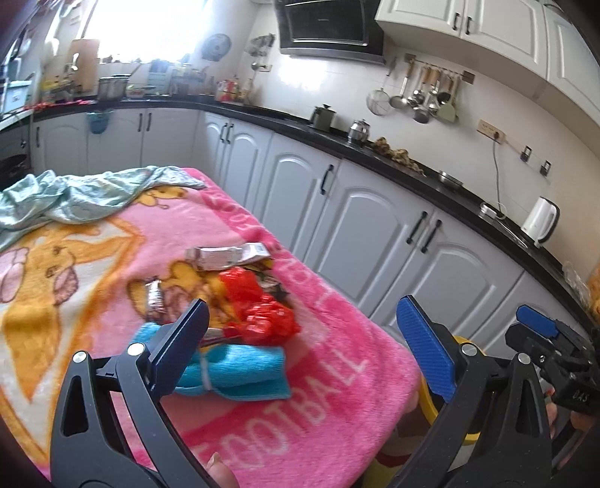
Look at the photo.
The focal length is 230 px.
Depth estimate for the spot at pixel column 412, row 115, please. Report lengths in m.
1.071 meters
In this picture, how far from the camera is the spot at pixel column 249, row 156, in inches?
46.1 inches
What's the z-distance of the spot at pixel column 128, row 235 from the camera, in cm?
32.4 centimeters
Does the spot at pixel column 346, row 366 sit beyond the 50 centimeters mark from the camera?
no
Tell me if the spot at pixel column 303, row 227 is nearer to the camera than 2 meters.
yes
